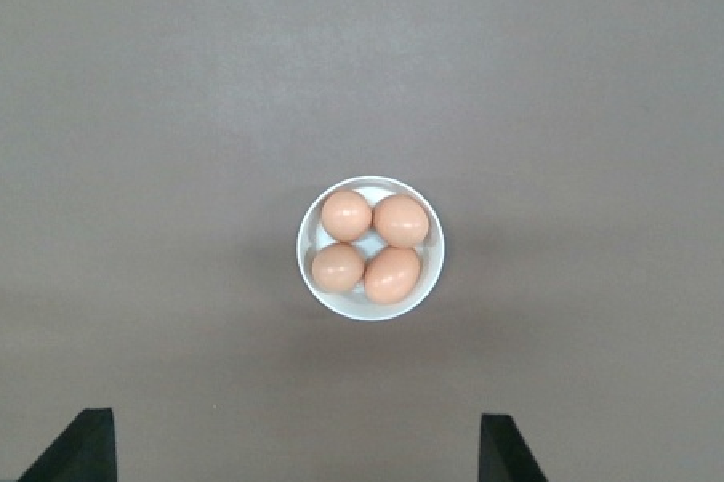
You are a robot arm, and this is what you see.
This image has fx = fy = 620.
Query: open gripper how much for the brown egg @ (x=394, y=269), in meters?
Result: About 0.043m across.
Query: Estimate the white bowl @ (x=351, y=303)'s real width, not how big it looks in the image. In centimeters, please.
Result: Around 12.1cm across.
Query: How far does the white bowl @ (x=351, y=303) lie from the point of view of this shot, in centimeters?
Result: Roughly 51.6cm.
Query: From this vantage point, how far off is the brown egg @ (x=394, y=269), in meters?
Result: It's 0.505m away.
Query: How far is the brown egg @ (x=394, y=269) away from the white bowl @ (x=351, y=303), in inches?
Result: Looks like 1.8in.
